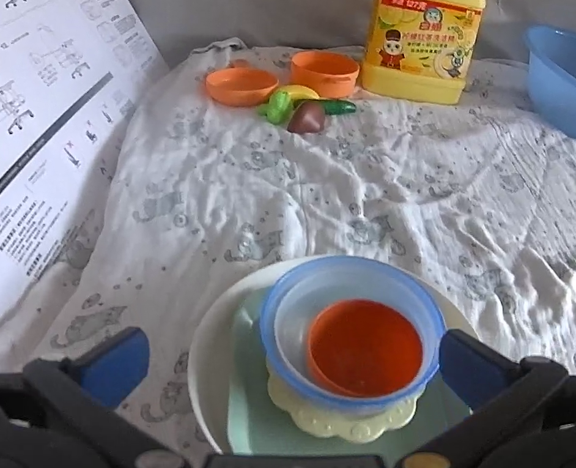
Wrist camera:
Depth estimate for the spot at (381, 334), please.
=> The depth of the spot at (381, 334) is 25.5 centimeters.
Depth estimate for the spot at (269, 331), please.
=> The depth of the spot at (269, 331) is 24.1 centimeters.
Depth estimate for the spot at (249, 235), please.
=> The depth of the spot at (249, 235) is 37.0 centimeters.
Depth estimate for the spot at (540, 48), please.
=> The depth of the spot at (540, 48) is 63.1 centimeters.
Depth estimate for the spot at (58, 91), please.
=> The depth of the spot at (58, 91) is 43.6 centimeters.
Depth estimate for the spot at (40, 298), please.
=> The depth of the spot at (40, 298) is 32.2 centimeters.
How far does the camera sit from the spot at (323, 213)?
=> Seen from the camera, the spot at (323, 213) lies at a depth of 40.2 centimeters.
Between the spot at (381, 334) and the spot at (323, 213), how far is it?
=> Straight-line distance, the spot at (323, 213) to the spot at (381, 334): 16.7 centimeters.
